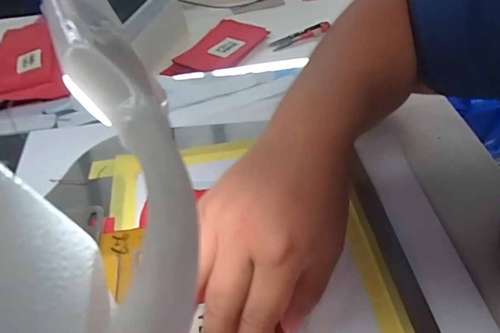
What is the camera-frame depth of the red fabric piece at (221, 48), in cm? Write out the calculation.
Opposite edges: (160, 74), (269, 31)
Actual size parallel to the image plane ~ 17.7 cm
Apparent size = sqrt((269 - 160)**2 + (74 - 31)**2) = 117 px
Focal length ~ 350 px
Depth = focal length * actual size / apparent size = 350 * 17.7 / 117 = 52.9 cm
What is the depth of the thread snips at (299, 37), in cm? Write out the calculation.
Opposite edges: (272, 48), (330, 24)
Actual size parallel to the image plane ~ 9.9 cm
Apparent size = sqrt((330 - 272)**2 + (48 - 24)**2) = 63 px
Depth = focal length * actual size / apparent size = 350 * 9.9 / 63 = 55.0 cm
